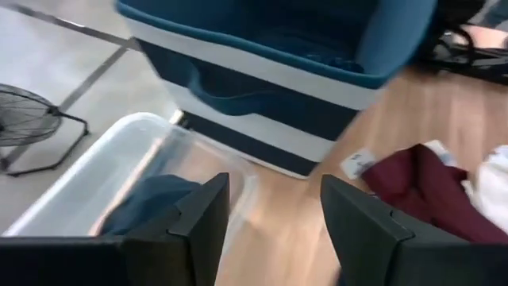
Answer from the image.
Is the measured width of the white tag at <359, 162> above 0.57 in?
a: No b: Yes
b
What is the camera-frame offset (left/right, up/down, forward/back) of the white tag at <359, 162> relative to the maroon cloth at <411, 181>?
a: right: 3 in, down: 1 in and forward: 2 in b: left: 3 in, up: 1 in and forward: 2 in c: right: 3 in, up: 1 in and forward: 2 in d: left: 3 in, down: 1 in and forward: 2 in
b
